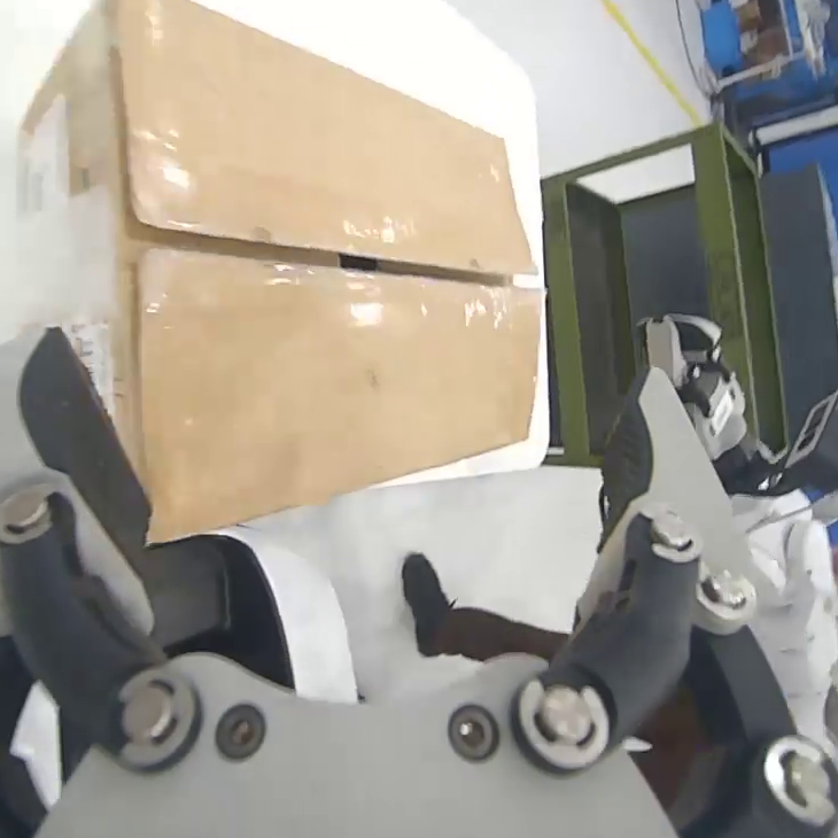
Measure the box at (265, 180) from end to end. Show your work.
True span ≈ 24.4 cm
Edge pixels: (218, 13), (352, 490)
Span in pixels = √((352 - 218)² + (490 - 13)²) = 495 px
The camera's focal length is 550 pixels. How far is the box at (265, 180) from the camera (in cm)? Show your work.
Depth = focal length · true span / span in pixels = 550 · 24.4 / 495 = 27.1 cm
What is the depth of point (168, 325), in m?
0.219
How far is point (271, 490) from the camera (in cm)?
25.4
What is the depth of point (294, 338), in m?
0.264
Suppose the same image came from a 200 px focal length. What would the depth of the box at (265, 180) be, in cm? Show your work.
Depth = focal length · true span / span in pixels = 200 · 24.4 / 495 = 9.9 cm
